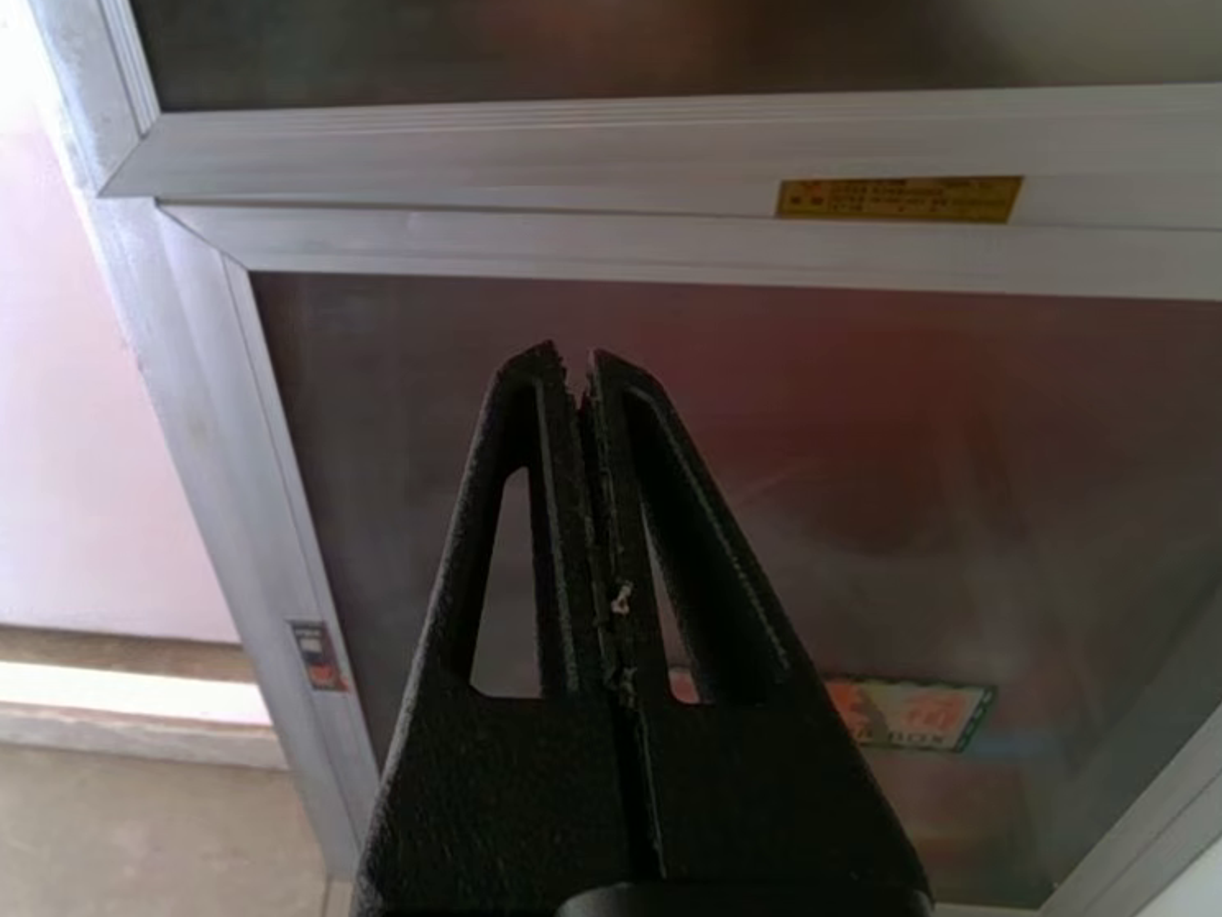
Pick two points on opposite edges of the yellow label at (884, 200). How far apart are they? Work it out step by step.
Real span ≈ 8.7 cm
Edge pixels: (777, 200), (1015, 200)
Span in the image = 1015 - 777 = 238 px
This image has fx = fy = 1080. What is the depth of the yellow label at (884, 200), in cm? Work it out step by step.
Depth = focal length * real span / span in the image = 1080 * 8.7 / 238 = 39.5 cm
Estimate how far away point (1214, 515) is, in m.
0.522
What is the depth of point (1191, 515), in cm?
52.4
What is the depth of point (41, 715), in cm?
125.9
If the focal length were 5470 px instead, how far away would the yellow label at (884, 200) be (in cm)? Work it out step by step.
Depth = focal length * real span / span in the image = 5470 * 8.7 / 238 = 200.0 cm
